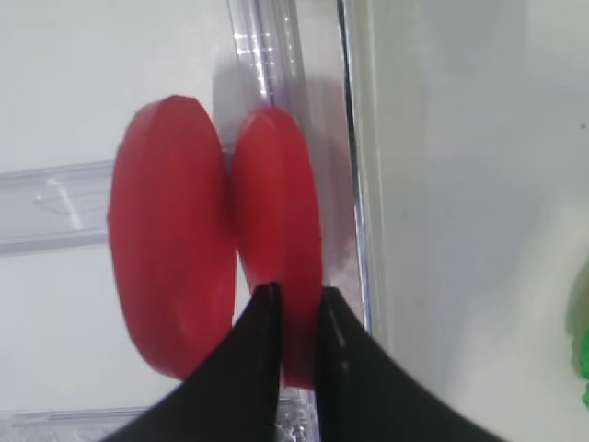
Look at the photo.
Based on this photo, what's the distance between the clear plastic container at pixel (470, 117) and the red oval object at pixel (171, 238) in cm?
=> 11.1 centimetres
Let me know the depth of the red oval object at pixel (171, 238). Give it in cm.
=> 10.9 centimetres
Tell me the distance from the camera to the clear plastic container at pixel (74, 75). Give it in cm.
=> 16.2 centimetres
